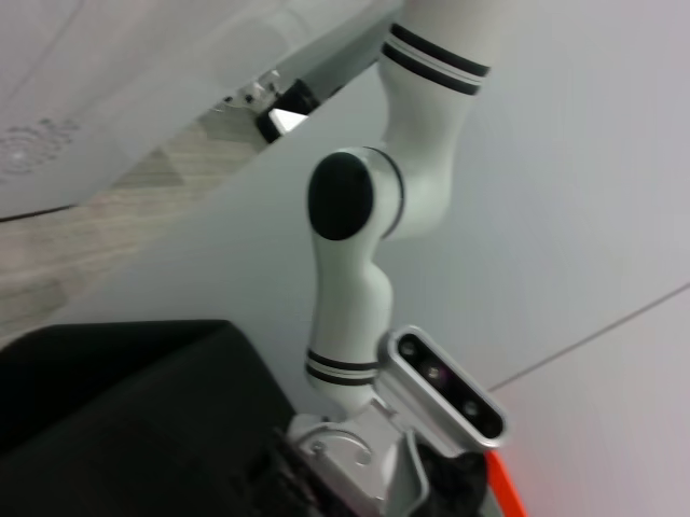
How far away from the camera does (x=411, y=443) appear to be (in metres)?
0.60

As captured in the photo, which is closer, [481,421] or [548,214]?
[481,421]

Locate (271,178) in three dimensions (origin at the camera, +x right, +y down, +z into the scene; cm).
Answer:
(-10.2, -10.5, 82.5)

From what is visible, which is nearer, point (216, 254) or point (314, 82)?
point (216, 254)

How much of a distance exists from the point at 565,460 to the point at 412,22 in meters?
0.58

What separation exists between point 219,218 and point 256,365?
0.20 m

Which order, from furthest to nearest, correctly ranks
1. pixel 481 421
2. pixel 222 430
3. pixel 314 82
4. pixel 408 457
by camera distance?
pixel 314 82 → pixel 222 430 → pixel 408 457 → pixel 481 421

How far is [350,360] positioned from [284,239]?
0.37 m

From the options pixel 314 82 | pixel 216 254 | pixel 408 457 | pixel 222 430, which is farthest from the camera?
pixel 314 82

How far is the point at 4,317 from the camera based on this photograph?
1.54 m

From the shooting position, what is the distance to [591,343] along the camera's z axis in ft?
2.46

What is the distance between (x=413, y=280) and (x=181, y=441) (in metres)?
0.33

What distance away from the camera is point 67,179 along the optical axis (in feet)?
0.90

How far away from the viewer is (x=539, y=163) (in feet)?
2.42

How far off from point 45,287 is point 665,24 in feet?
5.11

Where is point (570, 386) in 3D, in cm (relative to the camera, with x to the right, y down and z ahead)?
(25.4, 14.5, 76.4)

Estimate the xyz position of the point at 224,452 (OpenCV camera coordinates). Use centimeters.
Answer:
(-13.2, 20.0, 68.3)

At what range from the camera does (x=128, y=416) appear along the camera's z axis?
0.59 metres

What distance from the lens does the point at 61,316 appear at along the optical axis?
3.021ft

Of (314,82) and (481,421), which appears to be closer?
(481,421)

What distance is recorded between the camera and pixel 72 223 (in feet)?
6.49

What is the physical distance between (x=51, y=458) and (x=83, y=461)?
0.03 meters

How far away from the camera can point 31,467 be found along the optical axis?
0.48 m
